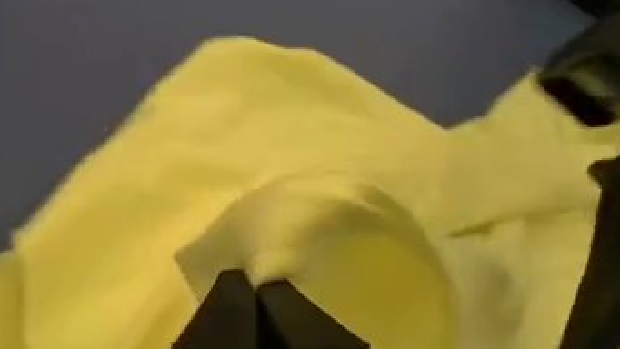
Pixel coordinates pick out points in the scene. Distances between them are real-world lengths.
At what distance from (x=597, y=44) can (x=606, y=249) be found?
67 mm

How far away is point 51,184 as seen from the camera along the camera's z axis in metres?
0.255

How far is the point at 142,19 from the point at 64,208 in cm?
13.7

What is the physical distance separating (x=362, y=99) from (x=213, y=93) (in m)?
0.090

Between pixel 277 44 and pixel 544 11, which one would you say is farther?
pixel 544 11

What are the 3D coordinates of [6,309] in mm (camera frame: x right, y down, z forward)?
(-118, 53, 212)

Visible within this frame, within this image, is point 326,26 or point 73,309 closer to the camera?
point 73,309

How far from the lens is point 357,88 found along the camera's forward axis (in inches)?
13.87

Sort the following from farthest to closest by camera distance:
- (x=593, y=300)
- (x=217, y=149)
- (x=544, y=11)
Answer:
(x=544, y=11), (x=217, y=149), (x=593, y=300)

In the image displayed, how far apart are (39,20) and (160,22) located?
68mm

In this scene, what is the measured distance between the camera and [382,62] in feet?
1.313

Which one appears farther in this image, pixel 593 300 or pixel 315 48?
pixel 315 48

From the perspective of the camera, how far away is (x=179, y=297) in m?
0.241

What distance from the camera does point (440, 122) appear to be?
39.4 cm

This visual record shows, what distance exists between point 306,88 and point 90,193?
0.143 m

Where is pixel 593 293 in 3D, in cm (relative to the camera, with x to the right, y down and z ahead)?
(9.0, 3.9, 20.4)

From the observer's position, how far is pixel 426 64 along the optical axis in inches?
16.48

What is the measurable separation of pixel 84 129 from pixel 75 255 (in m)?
0.072

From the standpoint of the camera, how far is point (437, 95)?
1.334 ft

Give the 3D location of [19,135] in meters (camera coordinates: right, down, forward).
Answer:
(-0.136, -0.019, 0.259)

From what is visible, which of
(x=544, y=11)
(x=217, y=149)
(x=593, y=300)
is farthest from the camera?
(x=544, y=11)

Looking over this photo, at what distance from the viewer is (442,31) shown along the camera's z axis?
1.462 ft

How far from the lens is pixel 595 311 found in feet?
0.652
